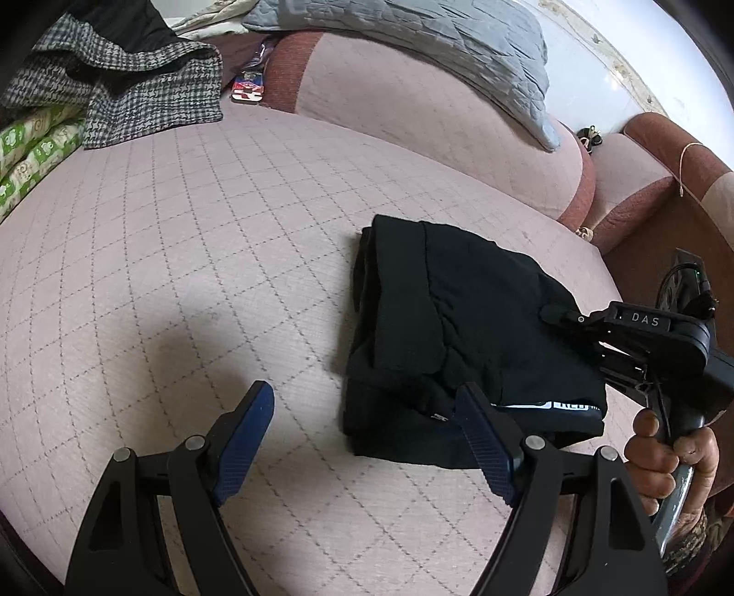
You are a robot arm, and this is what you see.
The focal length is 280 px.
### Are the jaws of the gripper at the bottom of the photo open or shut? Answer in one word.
Open

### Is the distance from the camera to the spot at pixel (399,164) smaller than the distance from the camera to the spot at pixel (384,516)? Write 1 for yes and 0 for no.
0

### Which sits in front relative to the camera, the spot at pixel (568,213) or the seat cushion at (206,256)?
the seat cushion at (206,256)

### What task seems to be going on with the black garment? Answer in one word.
Folding

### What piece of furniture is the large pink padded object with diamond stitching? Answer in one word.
Sofa

